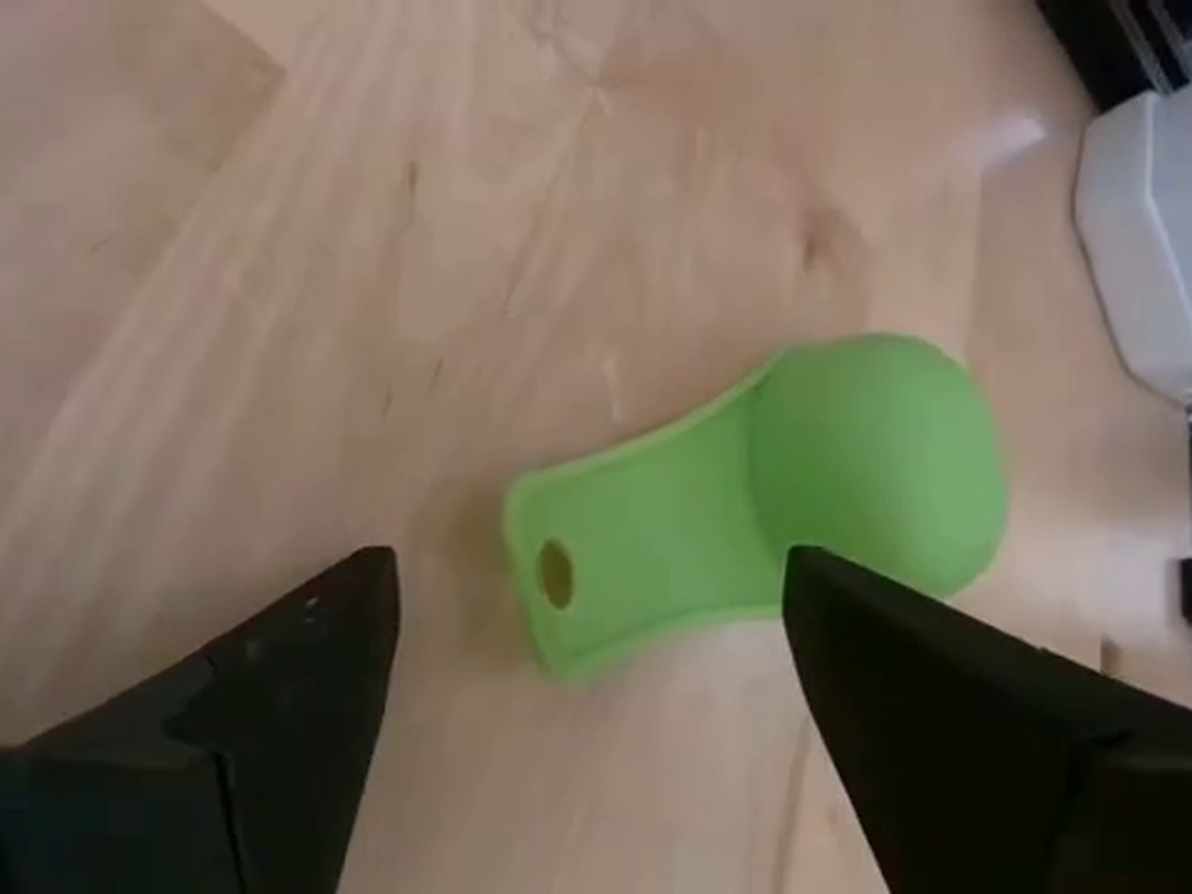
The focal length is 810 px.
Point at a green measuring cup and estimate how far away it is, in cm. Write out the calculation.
Pixel: (838, 458)
Edge pixels: (730, 394), (778, 615)
Size in pixels = √((778 − 730)² + (615 − 394)²) = 226 px
Physical size ≈ 4.2 cm
Depth = focal length × physical size / size in pixels = 810 × 4.2 / 226 = 15.1 cm
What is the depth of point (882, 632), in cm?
8.1
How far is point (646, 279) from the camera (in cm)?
14.7
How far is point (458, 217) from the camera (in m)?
0.123
